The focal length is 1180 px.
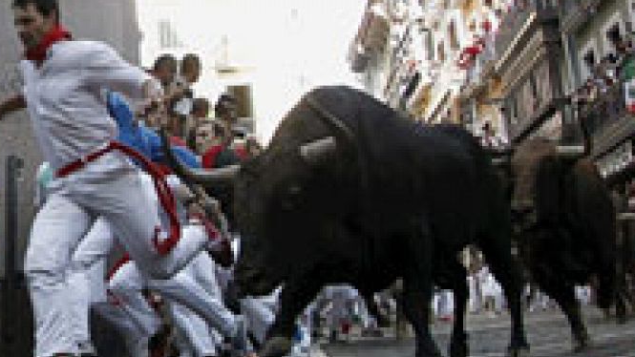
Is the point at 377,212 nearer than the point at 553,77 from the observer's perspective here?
Yes

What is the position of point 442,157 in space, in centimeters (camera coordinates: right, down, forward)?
(69, -12, 652)

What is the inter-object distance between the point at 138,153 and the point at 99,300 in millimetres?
1303

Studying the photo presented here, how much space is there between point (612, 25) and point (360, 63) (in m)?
43.8

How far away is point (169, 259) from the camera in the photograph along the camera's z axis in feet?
18.6

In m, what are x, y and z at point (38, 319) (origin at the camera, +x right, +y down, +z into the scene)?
(-1.19, 0.60, 5.02)

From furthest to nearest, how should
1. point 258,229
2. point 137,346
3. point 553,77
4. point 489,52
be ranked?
point 489,52, point 553,77, point 137,346, point 258,229

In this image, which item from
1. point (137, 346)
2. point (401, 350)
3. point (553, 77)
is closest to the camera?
point (137, 346)

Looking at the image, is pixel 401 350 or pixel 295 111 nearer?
pixel 295 111

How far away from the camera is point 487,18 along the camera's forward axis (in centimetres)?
4199

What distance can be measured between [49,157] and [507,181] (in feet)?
13.4

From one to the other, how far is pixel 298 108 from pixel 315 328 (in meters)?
10.3

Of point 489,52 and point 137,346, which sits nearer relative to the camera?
point 137,346

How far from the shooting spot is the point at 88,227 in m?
5.47

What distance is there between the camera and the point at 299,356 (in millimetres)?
7375

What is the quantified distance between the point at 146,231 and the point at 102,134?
50 cm

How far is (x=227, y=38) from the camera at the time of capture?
56126 mm

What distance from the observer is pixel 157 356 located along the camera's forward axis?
26.7 feet

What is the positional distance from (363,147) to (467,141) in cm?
137

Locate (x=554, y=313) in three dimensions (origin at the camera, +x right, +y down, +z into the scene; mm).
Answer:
(3456, 1972, 17185)

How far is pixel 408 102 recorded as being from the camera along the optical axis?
56497mm

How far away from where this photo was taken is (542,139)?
30.6 feet

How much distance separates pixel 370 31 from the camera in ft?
219
